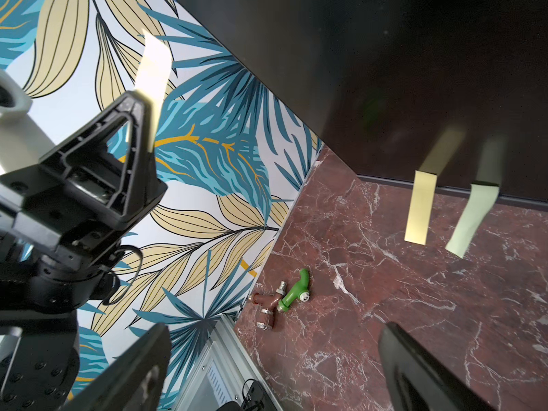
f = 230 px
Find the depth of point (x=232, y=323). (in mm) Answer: Close to 670 mm.
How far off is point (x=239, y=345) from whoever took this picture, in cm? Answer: Somewhere near 59.7 cm.
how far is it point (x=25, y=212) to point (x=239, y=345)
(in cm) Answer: I'd say 56.7 cm.
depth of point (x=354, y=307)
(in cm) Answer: It's 44.2 cm away.
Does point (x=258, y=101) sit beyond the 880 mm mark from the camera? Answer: No
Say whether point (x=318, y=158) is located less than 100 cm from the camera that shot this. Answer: Yes
